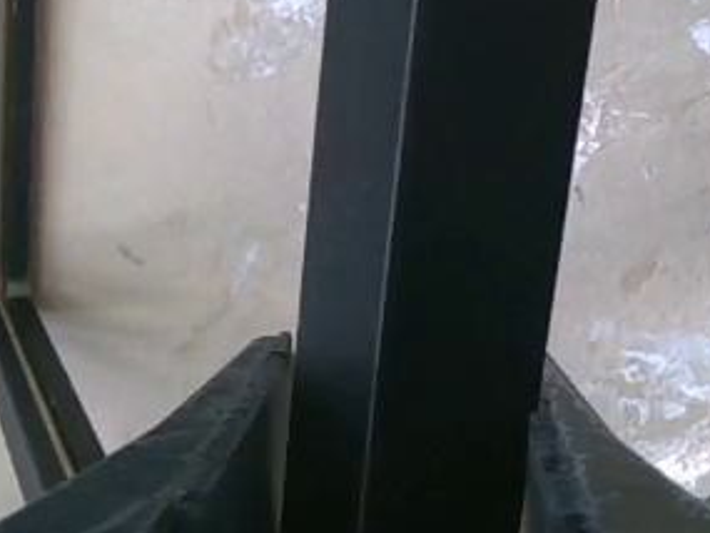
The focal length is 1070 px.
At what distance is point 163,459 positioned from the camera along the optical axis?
102mm

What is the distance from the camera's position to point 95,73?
39.3cm

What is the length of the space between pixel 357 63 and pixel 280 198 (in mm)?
248

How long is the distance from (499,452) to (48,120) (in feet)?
1.058

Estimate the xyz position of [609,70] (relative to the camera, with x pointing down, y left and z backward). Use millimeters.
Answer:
(-56, -73, -299)

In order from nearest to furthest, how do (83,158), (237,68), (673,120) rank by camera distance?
(673,120), (237,68), (83,158)

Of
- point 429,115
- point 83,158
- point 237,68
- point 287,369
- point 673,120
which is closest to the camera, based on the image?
point 429,115

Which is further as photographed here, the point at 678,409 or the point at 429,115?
the point at 678,409

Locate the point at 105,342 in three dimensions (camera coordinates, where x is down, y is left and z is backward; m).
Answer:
(0.028, 0.093, -0.419)

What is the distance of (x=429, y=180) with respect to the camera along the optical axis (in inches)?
4.43

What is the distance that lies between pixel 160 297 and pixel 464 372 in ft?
0.960

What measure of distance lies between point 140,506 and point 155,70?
1.001 ft

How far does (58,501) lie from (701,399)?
24.9 centimetres

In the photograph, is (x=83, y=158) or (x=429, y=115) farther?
(x=83, y=158)

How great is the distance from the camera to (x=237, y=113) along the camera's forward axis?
36.6 cm

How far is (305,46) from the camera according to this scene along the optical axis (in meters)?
0.346

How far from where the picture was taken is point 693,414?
310 mm

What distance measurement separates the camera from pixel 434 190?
11.3 cm

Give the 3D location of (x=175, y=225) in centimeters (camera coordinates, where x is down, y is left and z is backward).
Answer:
(-1.5, 6.3, -38.9)

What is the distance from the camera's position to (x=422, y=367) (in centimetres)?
11.8

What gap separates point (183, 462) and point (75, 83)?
1.048ft

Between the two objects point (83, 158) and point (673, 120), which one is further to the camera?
point (83, 158)

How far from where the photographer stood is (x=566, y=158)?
115 mm
